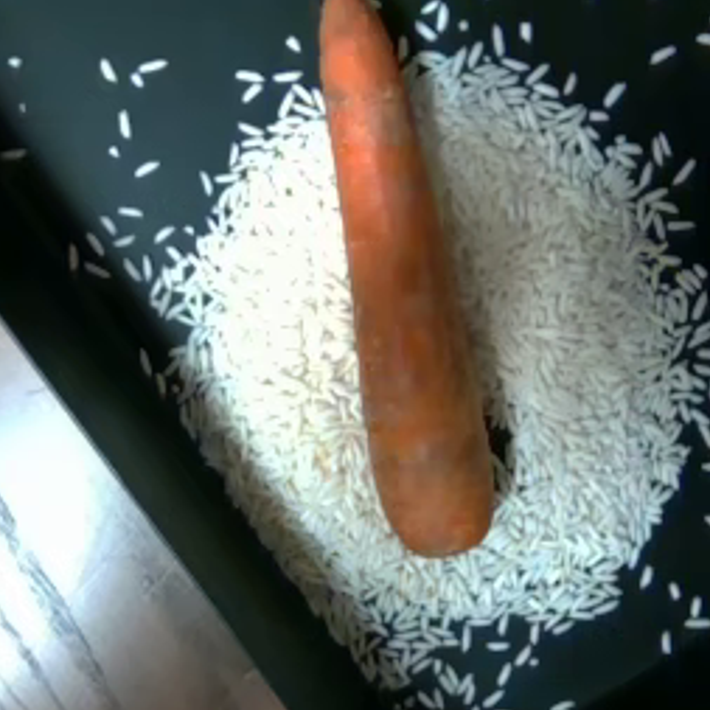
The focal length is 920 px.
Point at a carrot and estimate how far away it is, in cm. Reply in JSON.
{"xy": [422, 399], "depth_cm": 21.0}
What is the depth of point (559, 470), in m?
0.235
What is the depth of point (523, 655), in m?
0.247
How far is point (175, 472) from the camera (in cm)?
23.7
